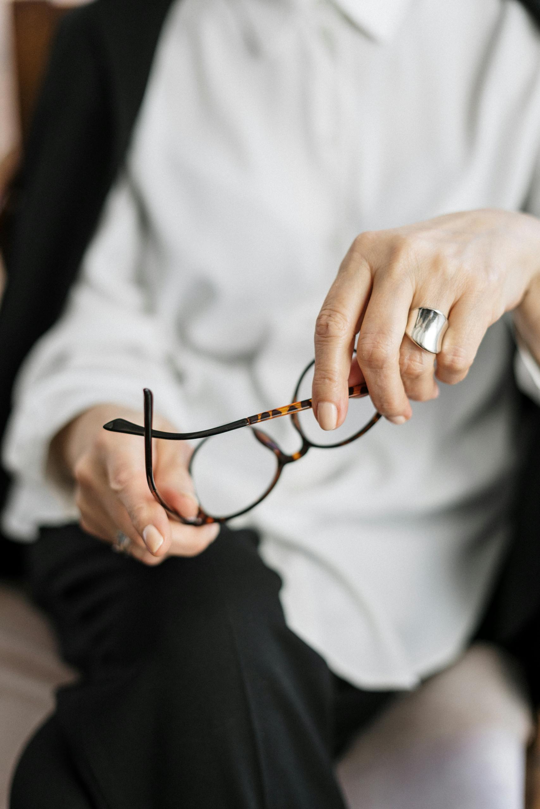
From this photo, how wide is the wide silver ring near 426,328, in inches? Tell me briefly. The wide silver ring near 426,328 measures 0.9 in across.
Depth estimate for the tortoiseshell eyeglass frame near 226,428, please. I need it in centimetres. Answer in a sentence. From where the picture was taken, the tortoiseshell eyeglass frame near 226,428 is about 40.6 cm away.
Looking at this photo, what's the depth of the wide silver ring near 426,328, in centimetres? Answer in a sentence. In camera coordinates, the wide silver ring near 426,328 has a depth of 41.4 cm.
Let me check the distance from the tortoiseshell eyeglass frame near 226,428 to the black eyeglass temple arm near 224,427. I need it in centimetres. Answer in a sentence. The vector from the tortoiseshell eyeglass frame near 226,428 to the black eyeglass temple arm near 224,427 has a length of 0.2 cm.
